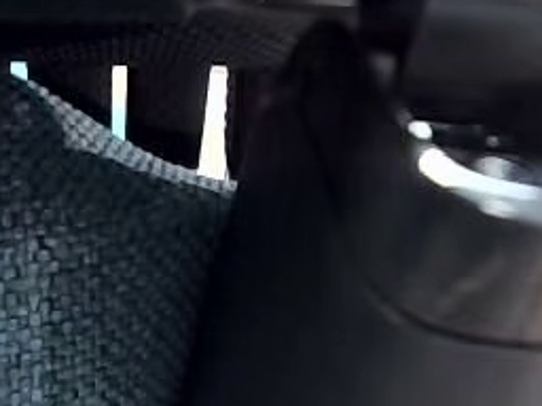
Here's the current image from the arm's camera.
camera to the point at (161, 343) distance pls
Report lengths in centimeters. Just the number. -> 6.9
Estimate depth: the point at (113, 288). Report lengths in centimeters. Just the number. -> 6.5
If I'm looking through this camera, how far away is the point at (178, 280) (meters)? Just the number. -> 0.069
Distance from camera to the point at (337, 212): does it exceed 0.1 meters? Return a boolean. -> False
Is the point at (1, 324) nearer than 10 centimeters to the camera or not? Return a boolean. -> True
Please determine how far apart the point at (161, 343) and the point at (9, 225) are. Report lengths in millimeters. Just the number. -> 22
